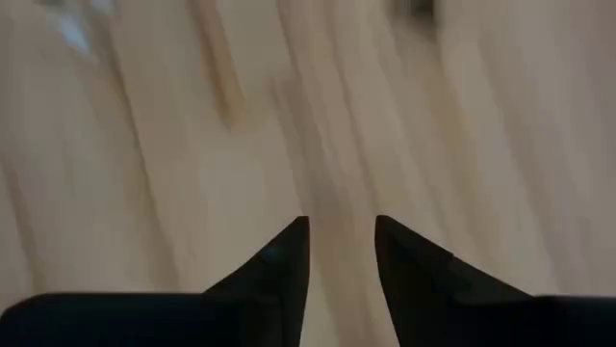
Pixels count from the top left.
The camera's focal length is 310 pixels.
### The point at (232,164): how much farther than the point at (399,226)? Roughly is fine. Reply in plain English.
The point at (232,164) is more remote from the camera than the point at (399,226) by 0.14 m.

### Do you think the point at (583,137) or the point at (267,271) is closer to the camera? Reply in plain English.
Of the point at (583,137) and the point at (267,271), the one in front from the camera's view is the point at (267,271).

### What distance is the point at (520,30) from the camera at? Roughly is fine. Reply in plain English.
Looking through the camera, the point at (520,30) is about 0.19 m away.

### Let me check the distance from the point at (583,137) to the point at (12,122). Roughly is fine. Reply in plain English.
The segment joining the point at (583,137) and the point at (12,122) has a length of 0.43 m.

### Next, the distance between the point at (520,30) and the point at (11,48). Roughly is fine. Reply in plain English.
The distance from the point at (520,30) to the point at (11,48) is 0.40 m.

